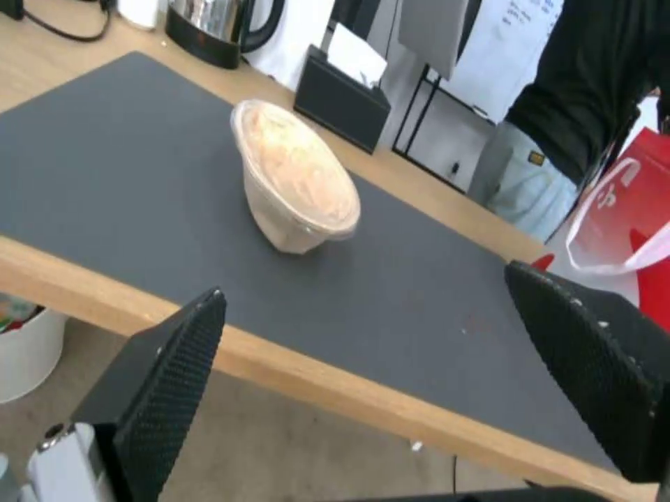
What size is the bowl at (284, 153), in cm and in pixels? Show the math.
Actual size ~ 19.2 cm
Opposite edges: (264, 100), (320, 244)
Apparent size = sqrt((320 - 264)**2 + (244 - 100)**2) = 155 px
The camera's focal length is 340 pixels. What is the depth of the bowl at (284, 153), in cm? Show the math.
Depth = focal length * actual size / apparent size = 340 * 19.2 / 155 = 42.1 cm
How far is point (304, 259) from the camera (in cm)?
39.2
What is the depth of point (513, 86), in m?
2.610
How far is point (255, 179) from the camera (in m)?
0.319
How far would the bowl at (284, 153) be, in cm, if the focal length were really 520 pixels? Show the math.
Depth = focal length * actual size / apparent size = 520 * 19.2 / 155 = 64.4 cm
